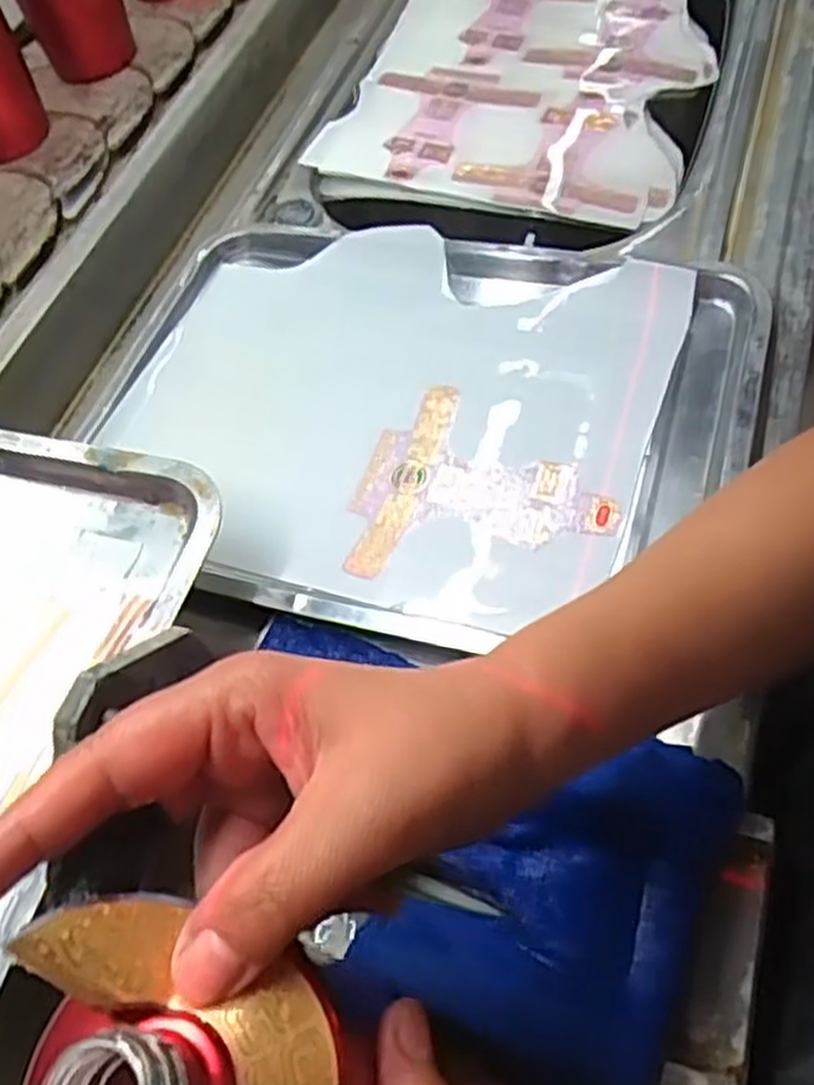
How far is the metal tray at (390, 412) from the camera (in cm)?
50.8
